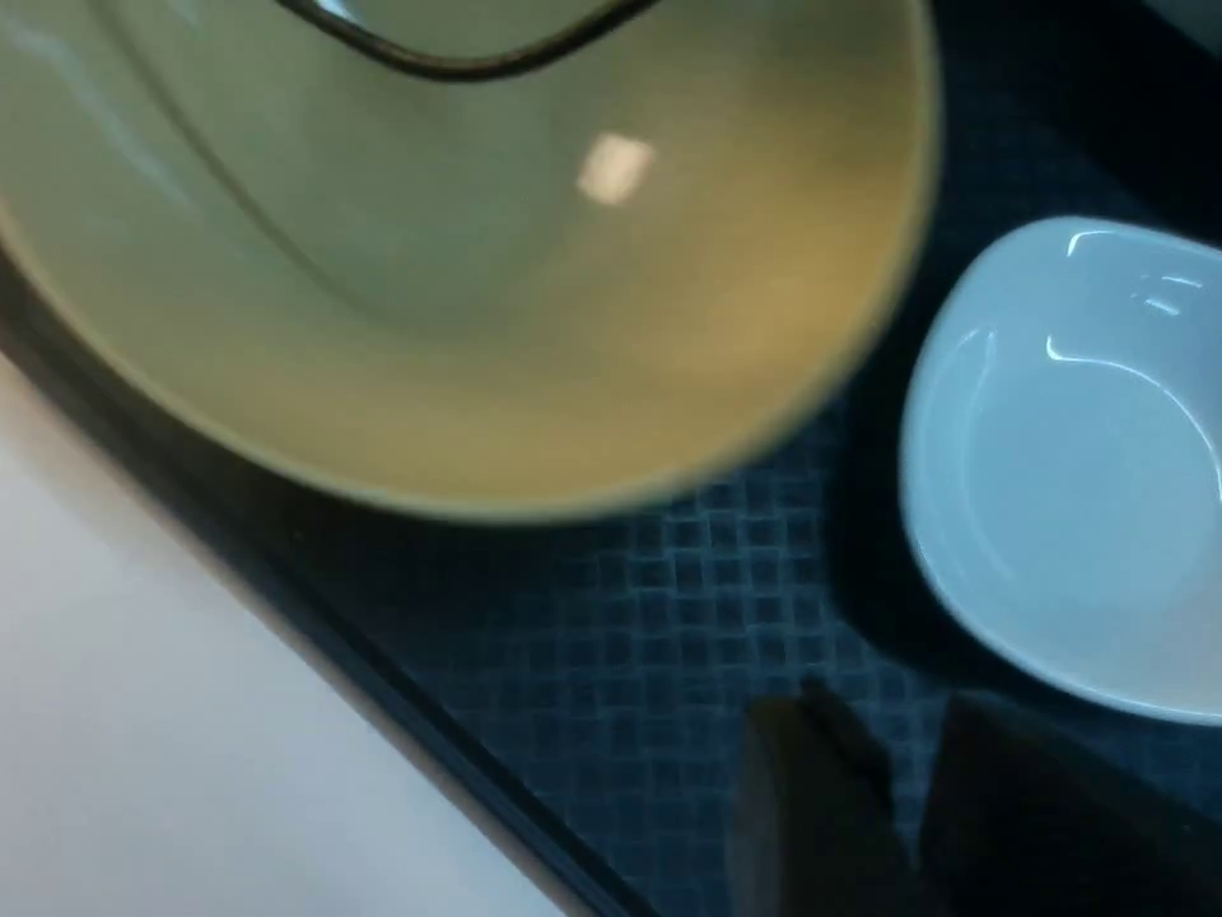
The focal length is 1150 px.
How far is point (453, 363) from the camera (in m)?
0.301
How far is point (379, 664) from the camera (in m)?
0.316
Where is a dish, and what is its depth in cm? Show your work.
Position in the image: (1074, 390)
Edge pixels: (1071, 218), (1071, 692)
Apparent span = 692 - 218 = 474 px
Physical span: about 12.6 cm
Distance = focal length * physical span / apparent span = 1150 * 12.6 / 474 = 30.6 cm
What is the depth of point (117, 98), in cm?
30.8
